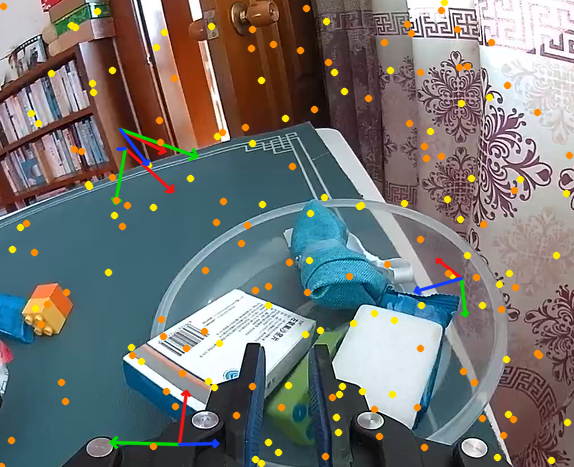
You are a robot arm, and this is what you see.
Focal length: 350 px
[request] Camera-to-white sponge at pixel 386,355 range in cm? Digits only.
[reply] 14.5
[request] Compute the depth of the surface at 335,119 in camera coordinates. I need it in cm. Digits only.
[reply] 87.7
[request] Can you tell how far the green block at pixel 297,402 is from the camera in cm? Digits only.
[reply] 16.1
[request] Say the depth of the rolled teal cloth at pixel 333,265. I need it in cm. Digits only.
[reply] 20.6
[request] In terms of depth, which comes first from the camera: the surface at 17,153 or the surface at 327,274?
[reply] surface at 327,274
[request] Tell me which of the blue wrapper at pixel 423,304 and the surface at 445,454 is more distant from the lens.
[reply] blue wrapper at pixel 423,304
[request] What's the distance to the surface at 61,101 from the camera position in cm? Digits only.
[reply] 114.2
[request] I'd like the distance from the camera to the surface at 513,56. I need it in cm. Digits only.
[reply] 19.3
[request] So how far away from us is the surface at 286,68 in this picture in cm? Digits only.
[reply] 76.5
